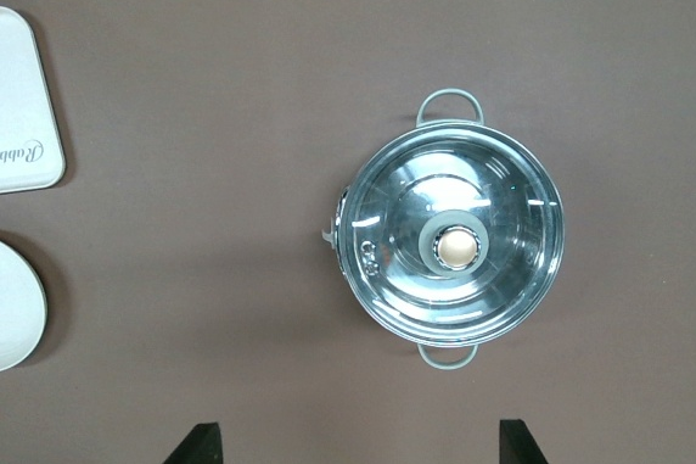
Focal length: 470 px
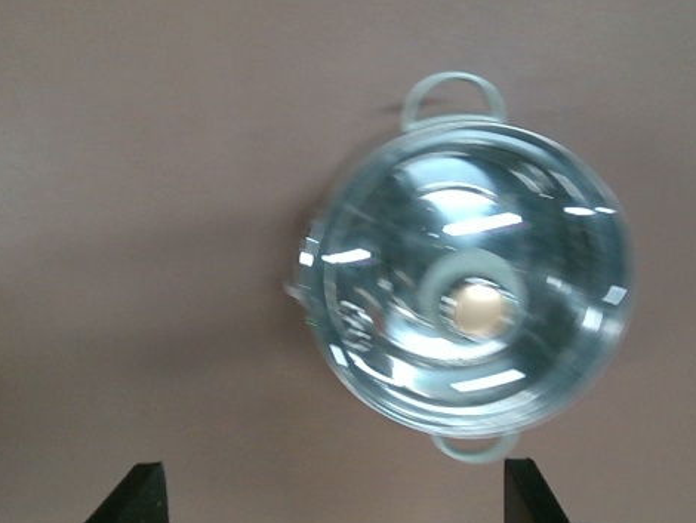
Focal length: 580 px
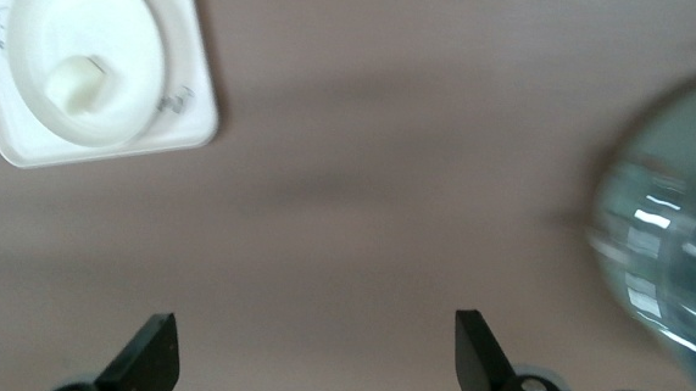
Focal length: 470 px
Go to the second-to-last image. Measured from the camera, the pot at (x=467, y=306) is 38.7 centimeters away.
